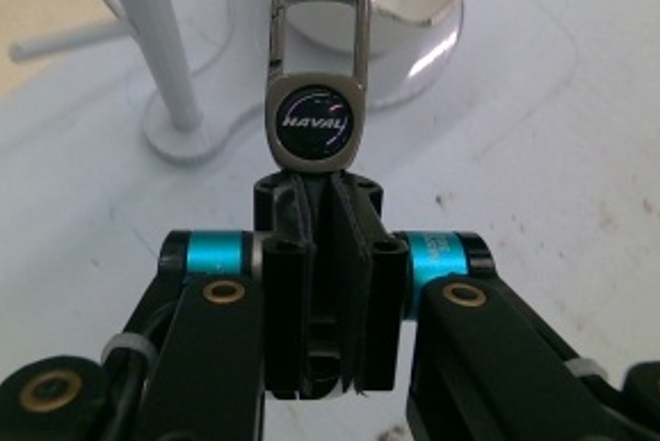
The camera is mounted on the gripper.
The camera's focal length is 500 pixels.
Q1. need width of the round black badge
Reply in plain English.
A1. Approximately 18 mm.

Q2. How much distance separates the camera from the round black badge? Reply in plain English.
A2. Depth: 123 mm.

